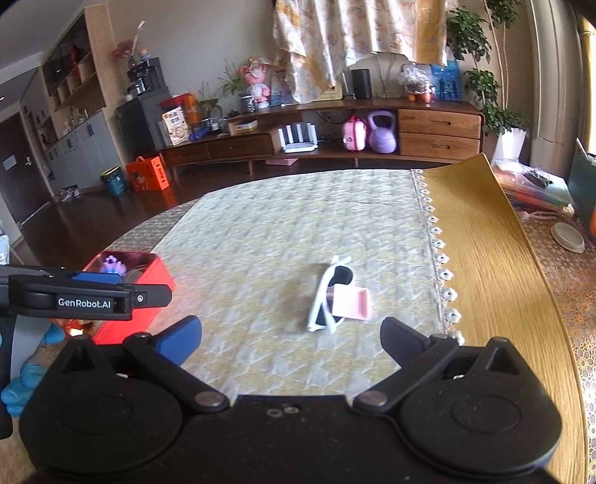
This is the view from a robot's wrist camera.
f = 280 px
- farther from viewpoint the pink card seen at 351,302 vs the point at 443,153: The point at 443,153
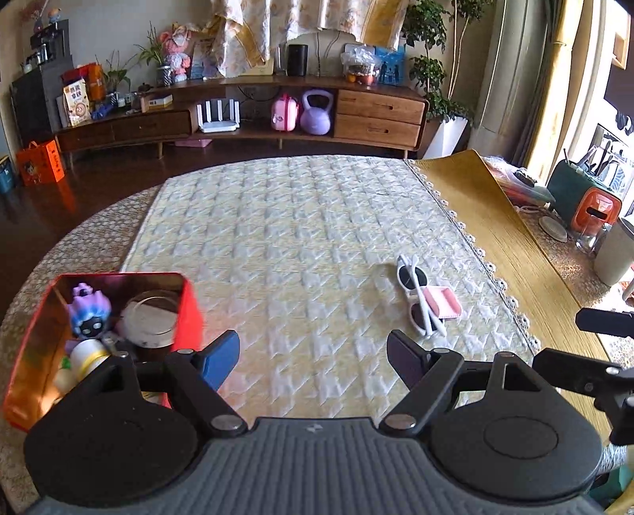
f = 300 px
- farther from viewpoint the quilted pale cloth seen at 297,238 vs the red tin box seen at 189,305: The quilted pale cloth
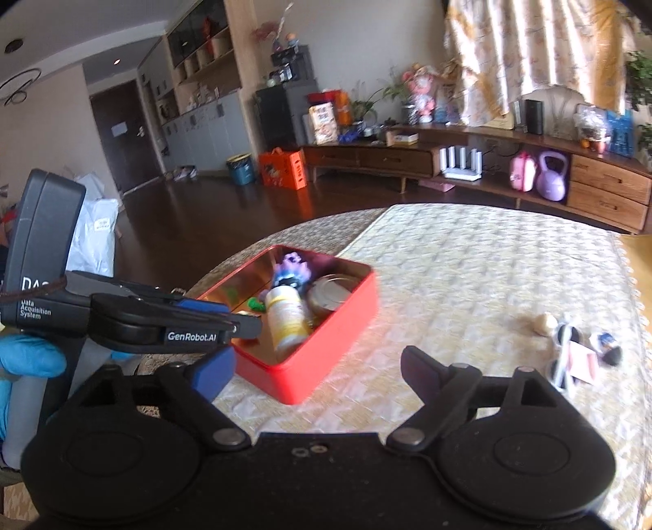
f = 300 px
- farther from viewpoint the point at 486,107 vs the point at 142,137: The point at 142,137
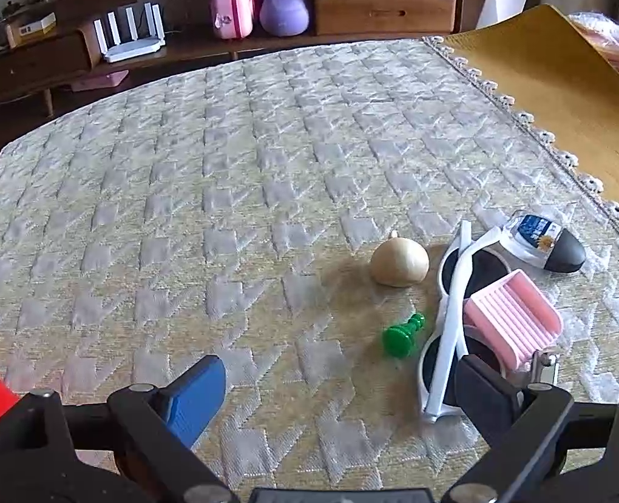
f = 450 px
- farther from viewpoint the pink ridged tray seen at 513,320 vs the blue label seen at 547,241: The blue label
